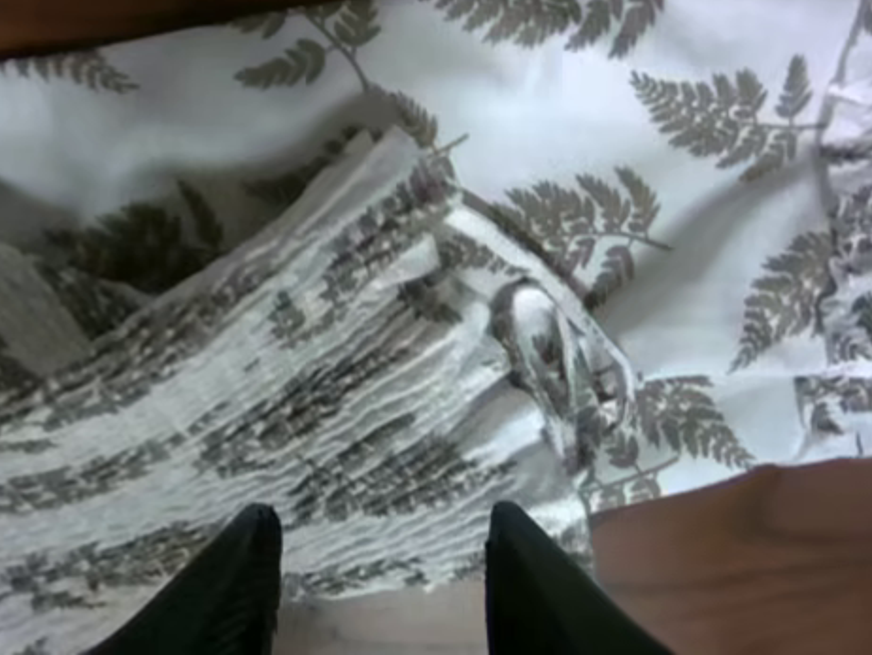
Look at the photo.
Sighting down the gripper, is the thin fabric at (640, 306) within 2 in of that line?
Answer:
nope
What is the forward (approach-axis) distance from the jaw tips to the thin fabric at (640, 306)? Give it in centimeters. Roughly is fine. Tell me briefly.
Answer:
The approach depth from the fingertips to the thin fabric at (640, 306) is about 13 cm.
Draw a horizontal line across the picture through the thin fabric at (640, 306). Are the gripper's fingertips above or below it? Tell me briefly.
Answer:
The gripper's fingertips appear below the thin fabric at (640, 306) in the picture.
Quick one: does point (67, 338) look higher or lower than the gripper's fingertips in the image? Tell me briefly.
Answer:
In the image, point (67, 338) appears higher than the gripper's fingertips.
